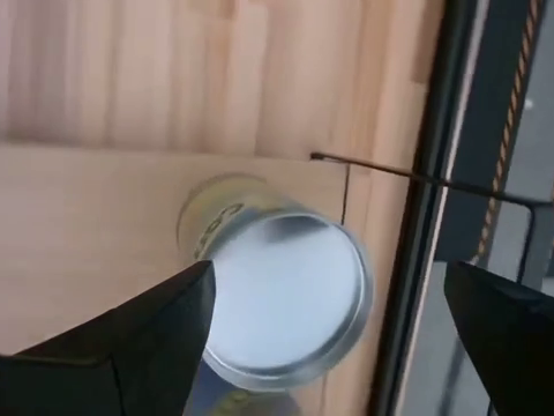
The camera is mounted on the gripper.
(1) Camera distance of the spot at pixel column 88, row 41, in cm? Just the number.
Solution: 22.6
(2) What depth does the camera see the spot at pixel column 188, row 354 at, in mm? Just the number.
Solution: 88
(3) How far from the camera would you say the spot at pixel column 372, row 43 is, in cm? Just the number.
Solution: 27.2
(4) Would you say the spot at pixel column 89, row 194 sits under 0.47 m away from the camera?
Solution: yep
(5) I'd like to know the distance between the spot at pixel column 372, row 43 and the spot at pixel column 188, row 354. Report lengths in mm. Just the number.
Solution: 258
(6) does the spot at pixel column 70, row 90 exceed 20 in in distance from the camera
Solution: nope
